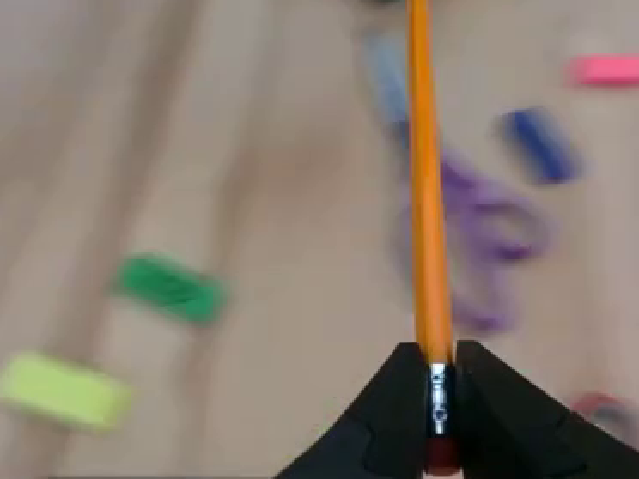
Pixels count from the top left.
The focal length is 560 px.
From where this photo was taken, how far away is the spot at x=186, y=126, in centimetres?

31

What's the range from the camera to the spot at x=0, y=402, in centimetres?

24

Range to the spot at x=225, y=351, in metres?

0.25

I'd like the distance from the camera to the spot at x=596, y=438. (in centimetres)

6

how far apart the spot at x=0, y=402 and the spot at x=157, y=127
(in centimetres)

15

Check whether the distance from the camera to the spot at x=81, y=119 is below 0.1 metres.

no

